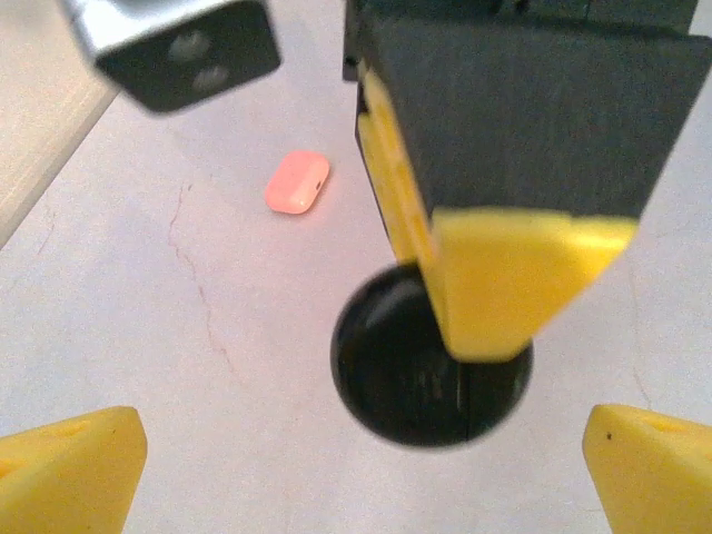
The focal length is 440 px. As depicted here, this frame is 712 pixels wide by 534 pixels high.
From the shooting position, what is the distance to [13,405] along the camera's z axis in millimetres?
367

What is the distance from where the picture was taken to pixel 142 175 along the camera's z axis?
1.553 feet

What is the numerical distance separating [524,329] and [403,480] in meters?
0.189

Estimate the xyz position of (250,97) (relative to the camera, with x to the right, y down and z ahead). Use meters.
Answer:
(-0.118, -0.185, 0.482)

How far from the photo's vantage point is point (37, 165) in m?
0.539

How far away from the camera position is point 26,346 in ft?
1.305

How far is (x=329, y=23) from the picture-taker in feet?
1.665

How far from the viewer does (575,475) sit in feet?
0.724

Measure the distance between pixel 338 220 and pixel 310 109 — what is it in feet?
0.492

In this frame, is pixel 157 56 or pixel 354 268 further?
pixel 354 268

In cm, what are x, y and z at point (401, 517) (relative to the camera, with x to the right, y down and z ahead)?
(2.4, 13.8, 23.6)

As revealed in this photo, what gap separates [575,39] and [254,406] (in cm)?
28.2

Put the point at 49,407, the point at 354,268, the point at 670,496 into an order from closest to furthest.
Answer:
the point at 670,496 → the point at 354,268 → the point at 49,407

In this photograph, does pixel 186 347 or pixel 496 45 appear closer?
pixel 496 45

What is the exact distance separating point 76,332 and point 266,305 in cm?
19.1

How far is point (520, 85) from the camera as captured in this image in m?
0.072

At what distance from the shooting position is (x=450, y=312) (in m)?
0.085

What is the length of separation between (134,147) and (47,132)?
13.8 centimetres

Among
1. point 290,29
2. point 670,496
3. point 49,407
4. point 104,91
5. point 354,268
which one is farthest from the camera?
point 104,91

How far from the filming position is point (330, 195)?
37.0 cm

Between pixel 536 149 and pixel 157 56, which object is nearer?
pixel 536 149

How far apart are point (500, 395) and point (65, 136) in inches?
25.66

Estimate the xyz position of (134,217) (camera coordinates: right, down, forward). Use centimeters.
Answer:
(-22.7, -4.8, 44.2)
